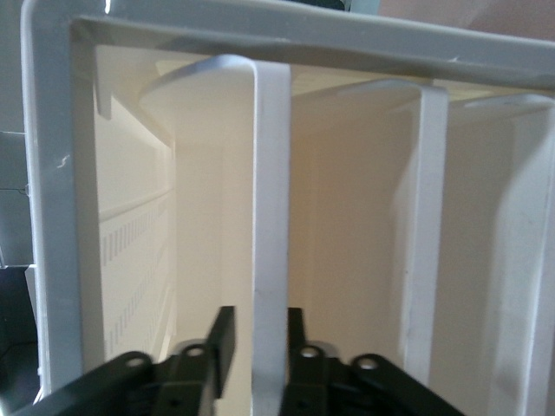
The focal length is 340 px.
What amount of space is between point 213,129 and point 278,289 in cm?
18.9

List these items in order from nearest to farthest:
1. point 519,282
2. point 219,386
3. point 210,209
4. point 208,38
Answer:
point 208,38 → point 219,386 → point 519,282 → point 210,209

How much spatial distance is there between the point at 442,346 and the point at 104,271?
199 mm

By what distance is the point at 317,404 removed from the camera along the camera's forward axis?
8.6cm

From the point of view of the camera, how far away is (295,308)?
16.2cm

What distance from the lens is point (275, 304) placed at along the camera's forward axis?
116 mm

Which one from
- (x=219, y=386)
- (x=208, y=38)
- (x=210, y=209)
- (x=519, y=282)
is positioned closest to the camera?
(x=208, y=38)

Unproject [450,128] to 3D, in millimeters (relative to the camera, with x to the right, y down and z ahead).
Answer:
(97, -48, 191)

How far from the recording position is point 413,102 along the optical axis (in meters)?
0.14

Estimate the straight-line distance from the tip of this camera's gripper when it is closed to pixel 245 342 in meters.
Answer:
0.04

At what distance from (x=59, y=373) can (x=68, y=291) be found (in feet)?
0.09

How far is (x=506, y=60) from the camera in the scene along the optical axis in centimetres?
12.9

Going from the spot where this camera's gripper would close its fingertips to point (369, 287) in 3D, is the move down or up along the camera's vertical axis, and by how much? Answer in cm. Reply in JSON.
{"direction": "up", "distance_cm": 2.2}

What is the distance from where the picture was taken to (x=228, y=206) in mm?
411

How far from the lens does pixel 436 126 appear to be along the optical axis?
0.443 feet

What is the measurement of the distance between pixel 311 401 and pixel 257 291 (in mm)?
39

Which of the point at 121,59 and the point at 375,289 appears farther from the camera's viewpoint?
the point at 375,289

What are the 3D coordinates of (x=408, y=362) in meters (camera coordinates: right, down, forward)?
(0.056, 0.065, 0.144)

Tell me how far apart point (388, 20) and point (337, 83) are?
1.19 inches

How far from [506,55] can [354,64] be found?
0.06 meters

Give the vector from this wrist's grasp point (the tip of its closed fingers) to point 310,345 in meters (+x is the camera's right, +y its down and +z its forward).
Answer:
(0.021, -0.013, -0.041)

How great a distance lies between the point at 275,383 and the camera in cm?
11.9

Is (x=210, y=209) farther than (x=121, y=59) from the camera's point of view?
Yes

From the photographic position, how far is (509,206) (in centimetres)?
17.3

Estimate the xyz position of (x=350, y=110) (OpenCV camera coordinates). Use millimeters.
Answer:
(36, -51, 170)

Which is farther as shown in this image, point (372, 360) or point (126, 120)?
point (126, 120)

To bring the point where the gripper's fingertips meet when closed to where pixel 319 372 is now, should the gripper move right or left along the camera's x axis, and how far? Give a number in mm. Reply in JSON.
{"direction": "right", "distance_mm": 23}
